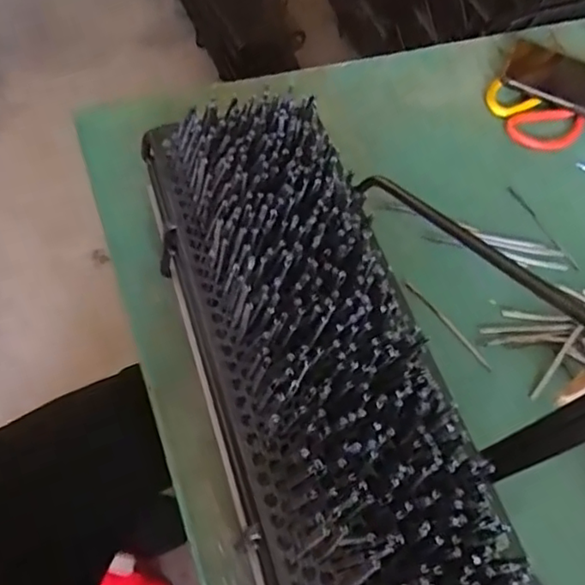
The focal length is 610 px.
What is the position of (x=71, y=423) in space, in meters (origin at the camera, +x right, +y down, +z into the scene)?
(-0.198, 0.117, 0.538)

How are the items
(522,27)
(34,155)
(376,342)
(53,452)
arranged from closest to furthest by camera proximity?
(376,342)
(53,452)
(522,27)
(34,155)

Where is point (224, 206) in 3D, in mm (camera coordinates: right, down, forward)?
(-46, -58, 403)

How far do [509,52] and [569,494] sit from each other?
18.68 inches

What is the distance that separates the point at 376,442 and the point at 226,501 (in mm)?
134

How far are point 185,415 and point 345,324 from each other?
16.1cm

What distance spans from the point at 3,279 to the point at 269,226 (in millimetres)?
937

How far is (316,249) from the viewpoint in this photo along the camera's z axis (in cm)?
39.2

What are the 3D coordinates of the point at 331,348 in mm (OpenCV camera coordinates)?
(22, 32, 357)

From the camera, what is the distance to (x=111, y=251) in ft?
1.726

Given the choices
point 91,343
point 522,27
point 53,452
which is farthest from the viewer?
point 91,343

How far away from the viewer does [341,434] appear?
1.092 ft

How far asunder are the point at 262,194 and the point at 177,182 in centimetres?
7.5

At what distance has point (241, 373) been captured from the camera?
0.387 meters

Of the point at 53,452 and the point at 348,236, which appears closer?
the point at 348,236

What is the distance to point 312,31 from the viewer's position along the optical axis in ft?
5.480

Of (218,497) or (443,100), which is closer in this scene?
(218,497)

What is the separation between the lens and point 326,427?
334 mm

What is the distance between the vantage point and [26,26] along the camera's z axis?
4.636 feet

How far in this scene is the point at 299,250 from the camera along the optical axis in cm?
38.7

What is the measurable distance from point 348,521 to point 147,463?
0.304m

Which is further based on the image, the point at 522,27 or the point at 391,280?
the point at 522,27

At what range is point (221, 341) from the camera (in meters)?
0.396
